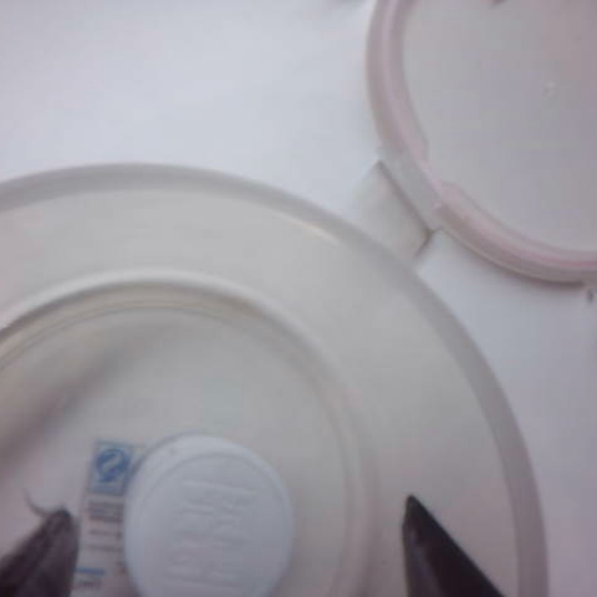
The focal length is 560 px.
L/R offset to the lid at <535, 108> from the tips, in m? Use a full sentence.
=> The arm's lateral step to align the jaws with the lid at <535, 108> is 0.103 metres to the right.
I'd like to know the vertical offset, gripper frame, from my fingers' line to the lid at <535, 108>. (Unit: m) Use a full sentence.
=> Relative to where the jaws point in the wrist view, the lid at <535, 108> is 0.037 metres up.
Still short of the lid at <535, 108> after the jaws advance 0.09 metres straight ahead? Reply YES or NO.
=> YES
